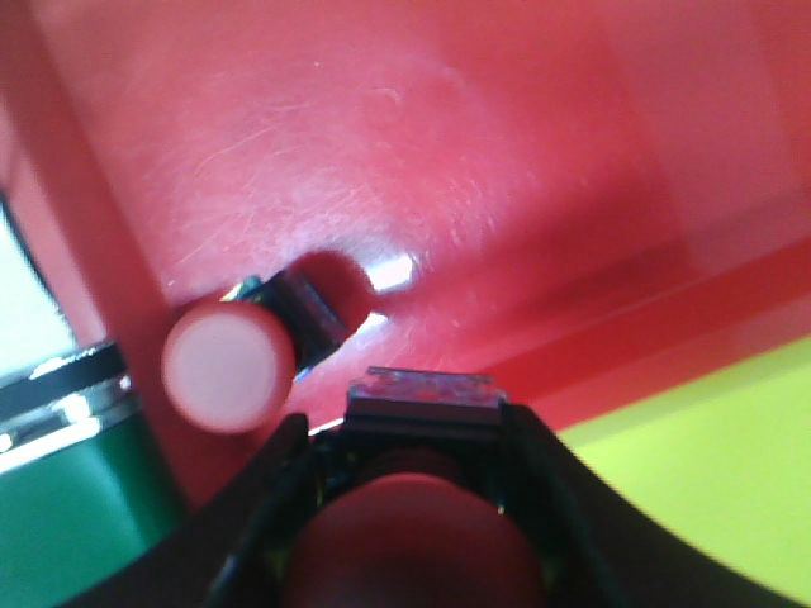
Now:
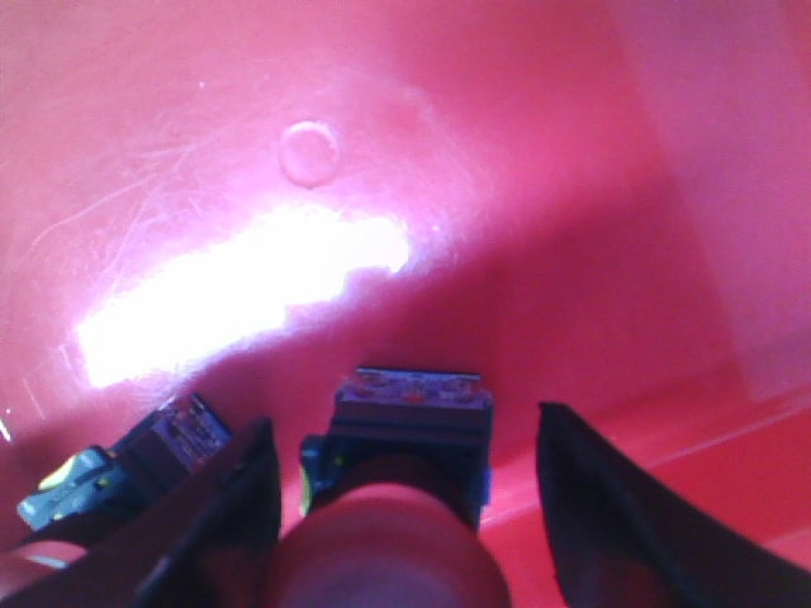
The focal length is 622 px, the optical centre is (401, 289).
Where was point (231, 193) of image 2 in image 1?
[331, 134]
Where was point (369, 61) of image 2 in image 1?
[424, 50]
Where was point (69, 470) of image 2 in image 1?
[241, 289]
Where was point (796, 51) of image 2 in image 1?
[695, 47]
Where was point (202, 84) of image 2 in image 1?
[316, 64]
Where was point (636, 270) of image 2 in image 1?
[594, 187]
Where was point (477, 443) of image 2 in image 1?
moved
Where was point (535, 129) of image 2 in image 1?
[530, 95]
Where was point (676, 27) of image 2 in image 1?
[619, 31]
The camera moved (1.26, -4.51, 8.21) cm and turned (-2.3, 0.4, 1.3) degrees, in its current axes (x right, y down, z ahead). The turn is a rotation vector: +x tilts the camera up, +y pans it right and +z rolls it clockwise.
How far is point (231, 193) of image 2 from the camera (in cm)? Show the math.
Same point in image 1: (331, 134)
Lens distortion: small
Without the rotation = (331, 134) rotated by (2.3, -0.4, -1.3) degrees = (322, 109)
Parallax in x = 322 - 231 = 91 px
Pixels from centre = 322 - 401 = -79 px
Depth = (focal length * move right - pixels from centre * move ahead) / parallax = (622 * 1.26 - (-79) * 8.21) / 91 = (783.72 - (-648.59)) / 91 = 1432.31 / 91 = 15.7 cm
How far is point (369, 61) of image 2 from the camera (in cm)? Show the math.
Same point in image 1: (424, 50)
Lens distortion: small
Without the rotation = (424, 50) rotated by (2.3, -0.4, -1.3) degrees = (414, 21)
Parallax in x = 414 - 369 = 45 px
Pixels from centre = 414 - 401 = 13 px
Depth = (focal length * move right - pixels from centre * move ahead) / parallax = (622 * 1.26 - 13 * 8.21) / 45 = (783.72 - 106.73) / 45 = 676.99 / 45 = 15.0 cm
